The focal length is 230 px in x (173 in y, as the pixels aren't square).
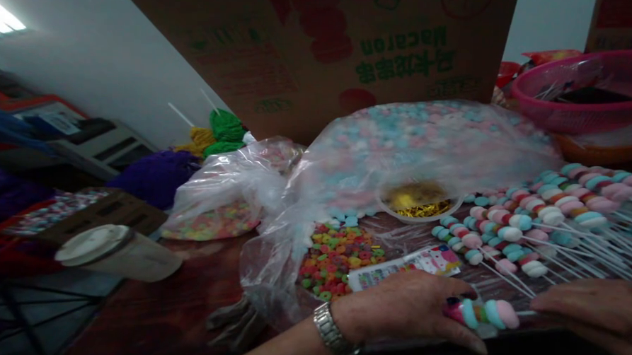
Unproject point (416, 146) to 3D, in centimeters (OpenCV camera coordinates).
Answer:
(22.2, -9.6, 47.8)

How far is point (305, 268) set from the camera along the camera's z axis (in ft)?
1.275

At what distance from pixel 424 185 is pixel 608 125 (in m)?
0.411

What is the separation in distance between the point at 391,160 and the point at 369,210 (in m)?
0.155

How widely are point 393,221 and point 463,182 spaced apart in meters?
0.186

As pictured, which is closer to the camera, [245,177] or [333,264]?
[333,264]

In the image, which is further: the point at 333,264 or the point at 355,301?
the point at 333,264

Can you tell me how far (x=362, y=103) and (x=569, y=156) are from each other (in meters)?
0.514

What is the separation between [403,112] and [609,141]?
43.5 cm

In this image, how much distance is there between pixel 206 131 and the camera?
6.947 ft

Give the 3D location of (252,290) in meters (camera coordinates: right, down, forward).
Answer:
(-0.070, 0.173, 0.281)

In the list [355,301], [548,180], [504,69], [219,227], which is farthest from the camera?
[504,69]

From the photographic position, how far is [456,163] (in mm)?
435

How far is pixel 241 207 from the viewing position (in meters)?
0.583

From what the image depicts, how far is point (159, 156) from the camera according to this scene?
2168 millimetres

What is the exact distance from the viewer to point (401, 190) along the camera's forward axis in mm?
414

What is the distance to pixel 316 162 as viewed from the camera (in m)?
0.520

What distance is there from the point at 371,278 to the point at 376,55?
0.599 metres

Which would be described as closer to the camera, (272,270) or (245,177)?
(272,270)

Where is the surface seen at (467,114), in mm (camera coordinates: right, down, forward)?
(341, -196, 461)

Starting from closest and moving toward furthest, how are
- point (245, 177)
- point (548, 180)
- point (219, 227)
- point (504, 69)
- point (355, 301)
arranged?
point (355, 301) < point (548, 180) < point (245, 177) < point (219, 227) < point (504, 69)

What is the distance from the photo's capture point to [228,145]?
2.037m

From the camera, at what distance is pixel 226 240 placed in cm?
54.9
